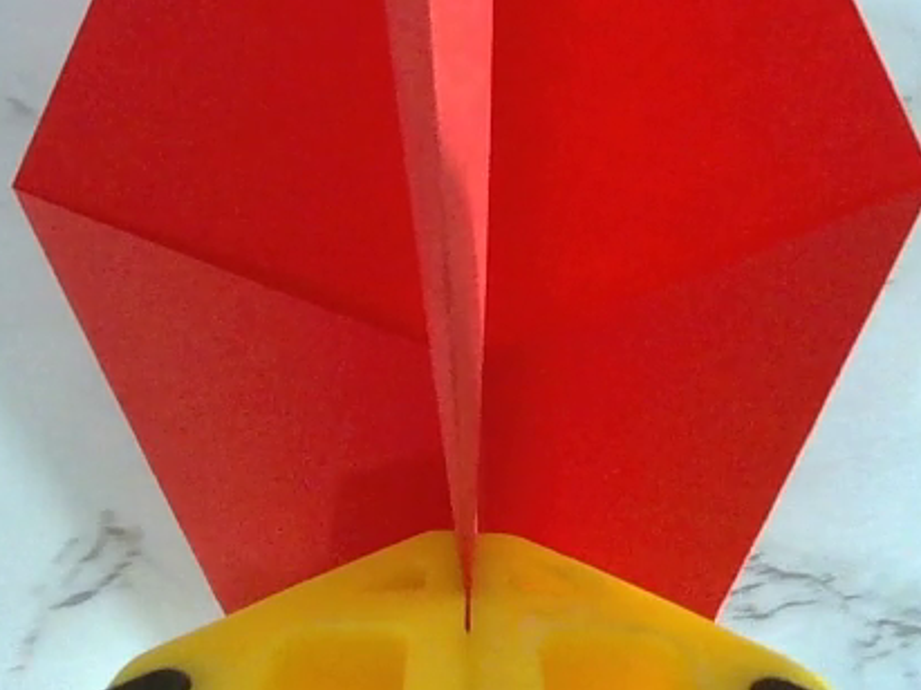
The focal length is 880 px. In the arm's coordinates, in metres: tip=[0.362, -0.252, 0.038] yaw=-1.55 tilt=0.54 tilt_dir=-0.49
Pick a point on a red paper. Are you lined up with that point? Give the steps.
Red paper: at (361, 90)
Spot straight below the gripper: (418, 517)
Error right in the picture ≈ -0.012 m
Error up in the picture ≈ 0.052 m
Picture right, in the arm's axes = (cos(yaw), sin(yaw)) = (cos(-1.55), sin(-1.55)) = (0.021, -1.000)
Picture up, in the arm's axes = (-sin(yaw), cos(yaw)) = (1.000, 0.021)
Move = error right × picture right + error up × picture up = -0.012 × (0.021, -1.000) + 0.052 × (1.000, 0.021) = (0.052, 0.013) m
New position = tip + move = (0.362, -0.252) + (0.052, 0.013) = (0.414, -0.239) m
Distance to move = √(0.052² + 0.013²) = 0.054 m
Lined up (within 0.02 m)? 0.054 ≥ 0.02, so no
